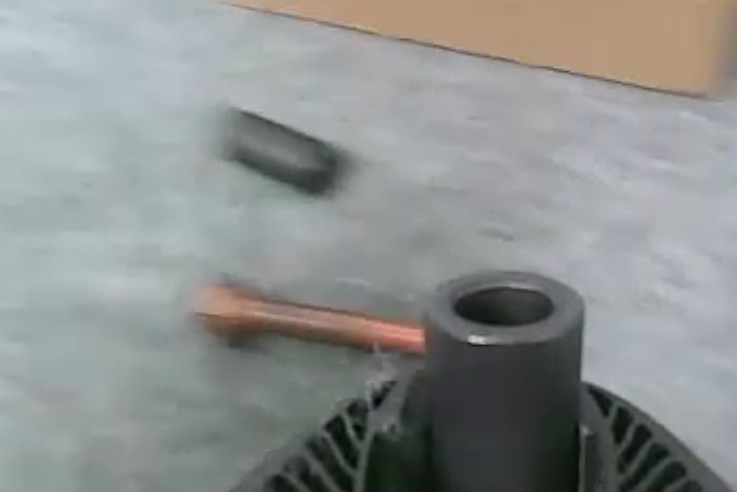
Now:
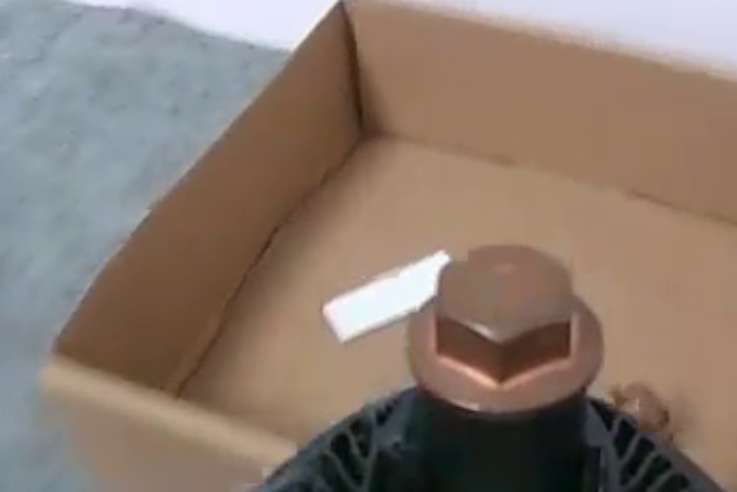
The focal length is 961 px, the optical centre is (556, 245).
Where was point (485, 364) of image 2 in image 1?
moved
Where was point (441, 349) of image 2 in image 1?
moved
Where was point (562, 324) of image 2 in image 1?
moved
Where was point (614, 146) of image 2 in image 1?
out of view
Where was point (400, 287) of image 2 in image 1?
out of view
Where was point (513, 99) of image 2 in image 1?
out of view
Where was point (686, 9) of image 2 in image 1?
out of view
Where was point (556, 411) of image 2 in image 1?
on the gripper
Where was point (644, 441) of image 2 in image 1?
on the gripper
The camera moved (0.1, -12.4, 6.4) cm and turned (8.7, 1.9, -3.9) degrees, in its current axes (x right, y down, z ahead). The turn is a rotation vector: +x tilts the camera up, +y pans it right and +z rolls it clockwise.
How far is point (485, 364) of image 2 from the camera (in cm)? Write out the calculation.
Same point in image 1: it moved, so can't triangulate
Depth: about 10.1 cm
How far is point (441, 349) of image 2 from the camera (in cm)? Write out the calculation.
Same point in image 1: it moved, so can't triangulate
Depth: about 10.4 cm
